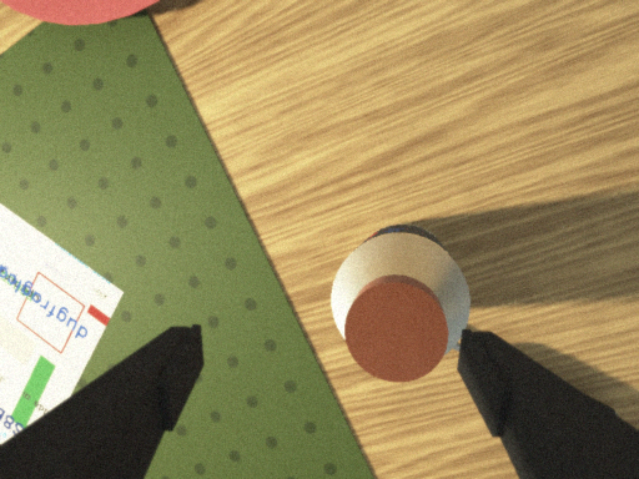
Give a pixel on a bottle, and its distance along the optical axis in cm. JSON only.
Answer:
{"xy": [397, 306], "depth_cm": 11.9}

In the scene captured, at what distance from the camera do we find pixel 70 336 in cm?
28.9

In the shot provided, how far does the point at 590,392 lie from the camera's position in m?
0.22

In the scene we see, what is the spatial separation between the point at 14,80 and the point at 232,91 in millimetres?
160

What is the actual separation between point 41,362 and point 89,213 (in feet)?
0.39

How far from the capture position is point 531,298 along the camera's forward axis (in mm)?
224

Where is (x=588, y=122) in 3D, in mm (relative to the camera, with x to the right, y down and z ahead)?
(138, -60, 210)

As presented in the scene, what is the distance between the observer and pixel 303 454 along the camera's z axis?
0.852 ft

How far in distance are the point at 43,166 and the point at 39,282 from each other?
8.2 centimetres

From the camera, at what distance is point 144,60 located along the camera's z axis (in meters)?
0.26

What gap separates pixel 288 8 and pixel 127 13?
9.5cm

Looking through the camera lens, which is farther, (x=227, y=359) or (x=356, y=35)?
(x=227, y=359)

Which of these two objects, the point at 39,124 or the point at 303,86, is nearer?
the point at 303,86

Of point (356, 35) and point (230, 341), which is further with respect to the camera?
point (230, 341)

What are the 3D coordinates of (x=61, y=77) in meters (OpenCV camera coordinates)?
(-0.171, -0.107, 0.272)

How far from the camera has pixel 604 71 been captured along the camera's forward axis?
8.14 inches

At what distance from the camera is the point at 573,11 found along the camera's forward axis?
207mm

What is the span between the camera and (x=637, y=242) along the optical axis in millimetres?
210
